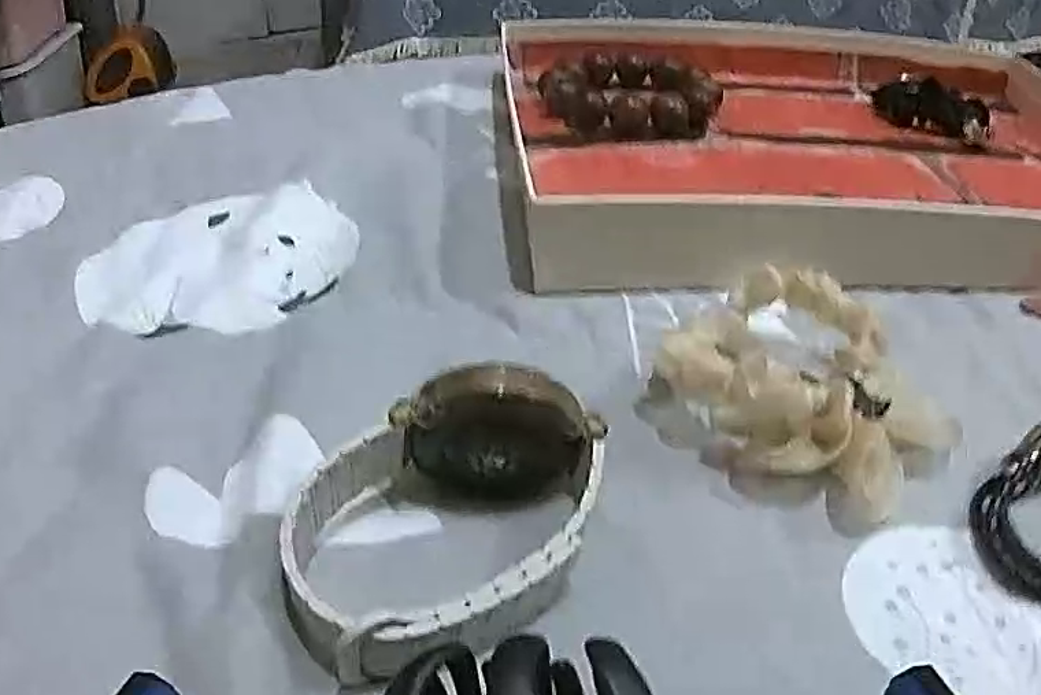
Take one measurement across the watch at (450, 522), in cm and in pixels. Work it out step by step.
Actual size ≈ 8.1 cm
Opposite edges: (303, 639), (590, 412)
Apparent size = √((590 - 303)² + (639 - 412)²) = 366 px
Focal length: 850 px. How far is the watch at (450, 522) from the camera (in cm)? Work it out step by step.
Depth = focal length · actual size / apparent size = 850 · 8.1 / 366 = 18.8 cm
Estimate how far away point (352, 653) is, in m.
0.160
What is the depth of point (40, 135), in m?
0.414
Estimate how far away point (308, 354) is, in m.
0.255
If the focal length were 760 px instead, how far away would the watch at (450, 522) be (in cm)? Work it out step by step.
Depth = focal length · actual size / apparent size = 760 · 8.1 / 366 = 16.8 cm
